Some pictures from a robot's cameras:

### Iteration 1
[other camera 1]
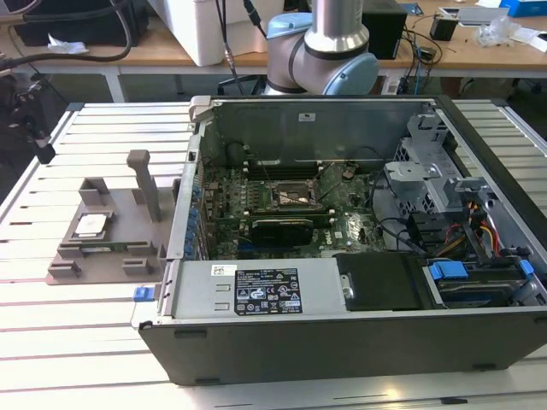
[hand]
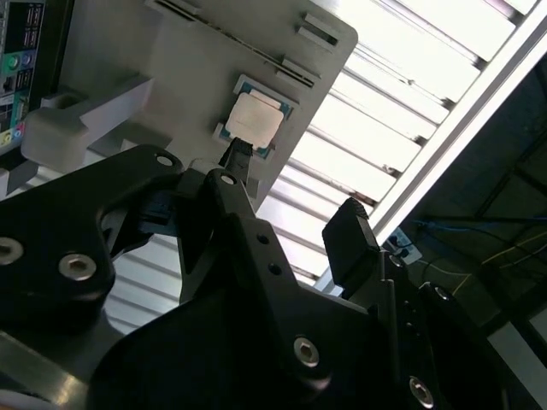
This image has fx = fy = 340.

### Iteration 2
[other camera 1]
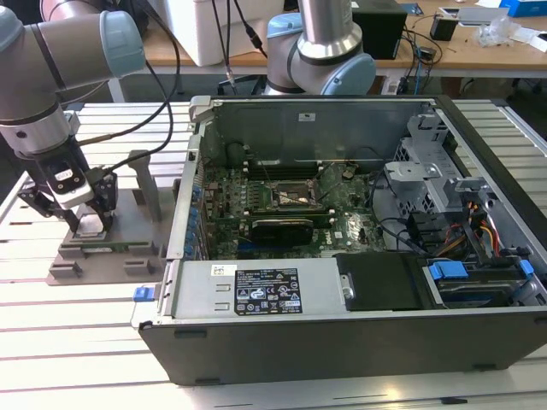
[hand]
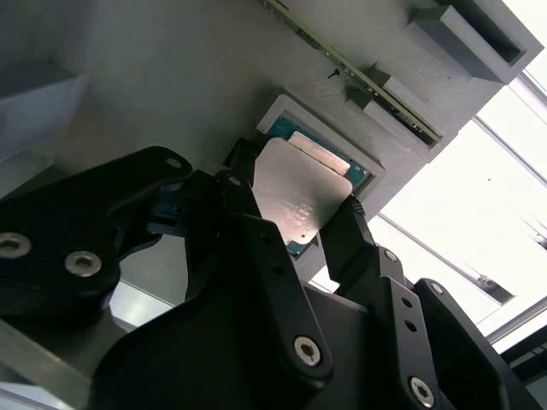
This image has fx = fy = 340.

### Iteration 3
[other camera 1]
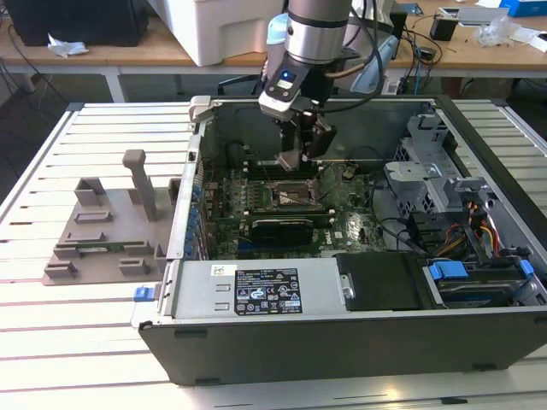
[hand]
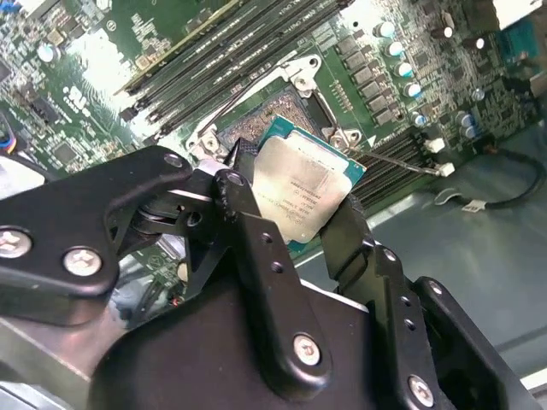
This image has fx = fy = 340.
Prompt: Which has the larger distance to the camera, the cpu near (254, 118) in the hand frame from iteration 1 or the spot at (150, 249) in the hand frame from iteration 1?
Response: the spot at (150, 249) in the hand frame from iteration 1

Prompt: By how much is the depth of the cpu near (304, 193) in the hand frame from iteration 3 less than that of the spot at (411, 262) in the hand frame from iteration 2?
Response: 0.042 metres

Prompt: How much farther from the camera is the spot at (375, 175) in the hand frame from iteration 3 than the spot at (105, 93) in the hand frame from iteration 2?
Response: 0.106 metres

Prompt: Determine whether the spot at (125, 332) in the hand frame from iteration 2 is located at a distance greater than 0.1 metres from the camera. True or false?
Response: false

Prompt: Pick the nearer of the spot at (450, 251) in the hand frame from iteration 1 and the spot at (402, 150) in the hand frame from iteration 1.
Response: the spot at (402, 150) in the hand frame from iteration 1

